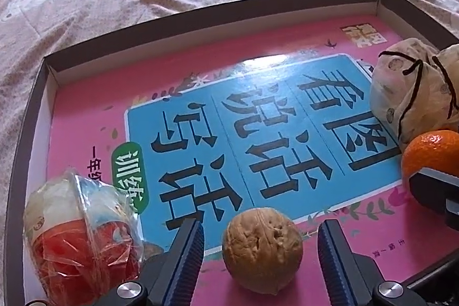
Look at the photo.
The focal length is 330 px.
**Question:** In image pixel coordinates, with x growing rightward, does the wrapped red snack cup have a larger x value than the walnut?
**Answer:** no

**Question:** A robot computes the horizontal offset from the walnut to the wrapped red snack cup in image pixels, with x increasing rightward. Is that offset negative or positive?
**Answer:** negative

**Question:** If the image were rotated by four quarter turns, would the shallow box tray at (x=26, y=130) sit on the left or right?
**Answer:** left

